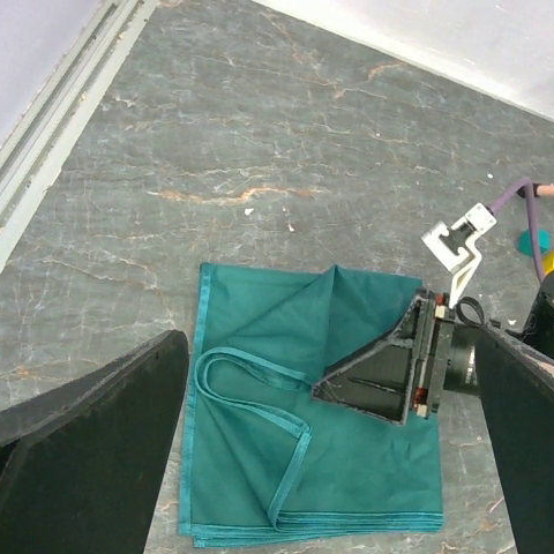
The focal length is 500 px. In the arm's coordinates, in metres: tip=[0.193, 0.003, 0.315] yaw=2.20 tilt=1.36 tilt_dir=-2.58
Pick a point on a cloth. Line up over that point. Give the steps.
Cloth: pixel (301, 472)
Where the gripper would land: (227, 463)
Offset right in the image ≈ 0.064 m
Offset up in the image ≈ -0.006 m
Image right, in the arm's axes = (cos(yaw), sin(yaw)) = (cos(2.20), sin(2.20)) = (-0.589, 0.808)
Image up, in the arm's axes = (-sin(yaw), cos(yaw)) = (-0.808, -0.589)
Move = offset right × image right + offset up × image up = 0.064 × (-0.589, 0.808) + (-0.006) × (-0.808, -0.589) = (-0.033, 0.055) m
New position = tip + move = (0.193, 0.003) + (-0.033, 0.055) = (0.160, 0.058) m
Distance to move = √((-0.033)² + 0.055²) = 0.064 m
Lined up to begin with (within 0.02 m)? 0.064 ≥ 0.02, so no
